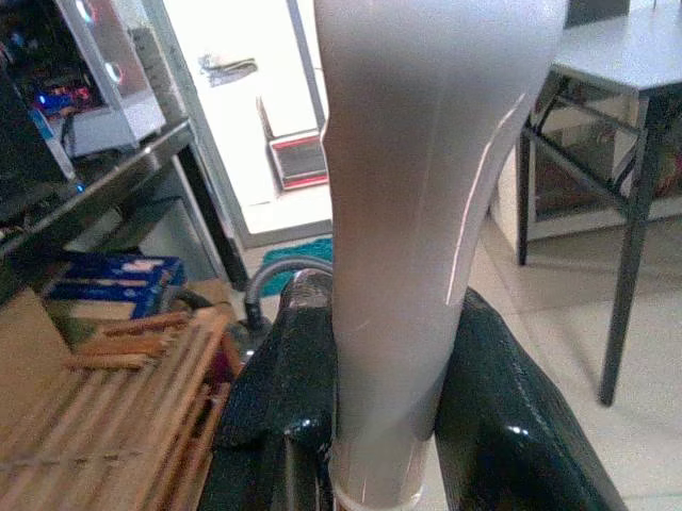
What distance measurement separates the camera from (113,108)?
1032 millimetres

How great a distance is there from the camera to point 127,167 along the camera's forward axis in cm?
101.8

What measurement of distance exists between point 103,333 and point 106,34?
706 mm

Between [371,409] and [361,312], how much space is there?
0.020 metres

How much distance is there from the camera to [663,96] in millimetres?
595

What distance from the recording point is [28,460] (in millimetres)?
597

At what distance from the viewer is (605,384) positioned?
0.877 m

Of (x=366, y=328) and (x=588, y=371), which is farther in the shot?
(x=588, y=371)

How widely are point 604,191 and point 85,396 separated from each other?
37.24 inches

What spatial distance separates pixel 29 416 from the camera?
2.203 ft

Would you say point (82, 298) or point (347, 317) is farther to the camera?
point (82, 298)

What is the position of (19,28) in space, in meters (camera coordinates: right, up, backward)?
(-0.750, 0.526, -1.003)

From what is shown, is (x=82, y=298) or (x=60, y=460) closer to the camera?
(x=60, y=460)

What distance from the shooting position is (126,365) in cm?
70.9

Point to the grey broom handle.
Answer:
(416, 191)

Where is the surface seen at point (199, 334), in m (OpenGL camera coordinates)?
(-0.252, -0.140, -0.759)

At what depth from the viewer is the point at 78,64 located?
101.9cm
